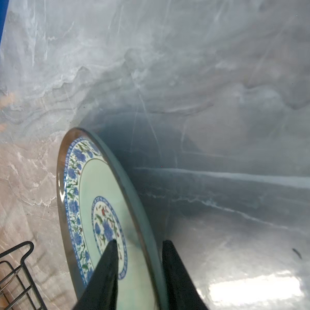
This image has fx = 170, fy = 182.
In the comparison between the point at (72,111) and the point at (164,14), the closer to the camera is the point at (164,14).
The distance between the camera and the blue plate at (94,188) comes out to 12.9 cm.
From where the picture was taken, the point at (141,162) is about 11.8 cm away.
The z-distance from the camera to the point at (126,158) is 12.4 cm.
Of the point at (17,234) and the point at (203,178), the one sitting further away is the point at (17,234).
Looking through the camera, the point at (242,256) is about 9.8 cm away.
